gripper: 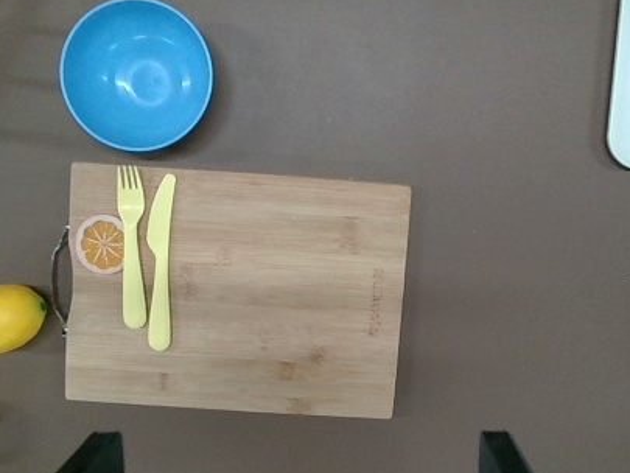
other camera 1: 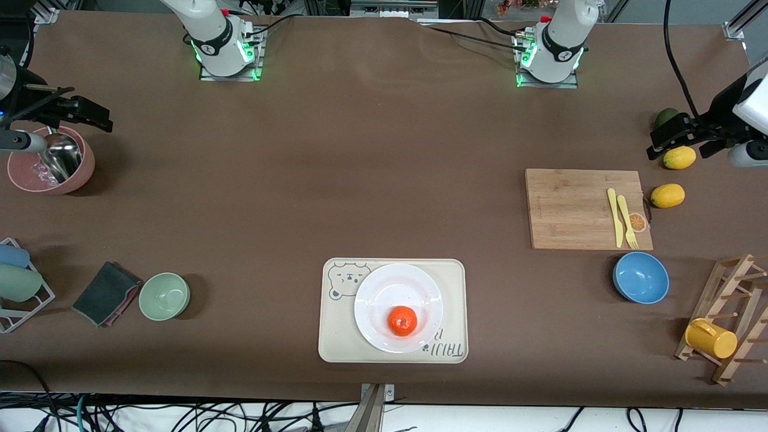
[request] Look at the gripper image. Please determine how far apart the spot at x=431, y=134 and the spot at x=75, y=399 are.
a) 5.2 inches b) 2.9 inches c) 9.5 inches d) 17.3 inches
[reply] d) 17.3 inches
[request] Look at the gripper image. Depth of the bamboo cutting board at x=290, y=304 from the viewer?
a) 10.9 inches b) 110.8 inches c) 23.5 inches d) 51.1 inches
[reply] c) 23.5 inches
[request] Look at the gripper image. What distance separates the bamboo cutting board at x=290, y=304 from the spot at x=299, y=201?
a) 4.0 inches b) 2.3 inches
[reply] a) 4.0 inches
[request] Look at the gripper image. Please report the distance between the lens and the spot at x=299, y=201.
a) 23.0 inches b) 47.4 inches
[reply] a) 23.0 inches
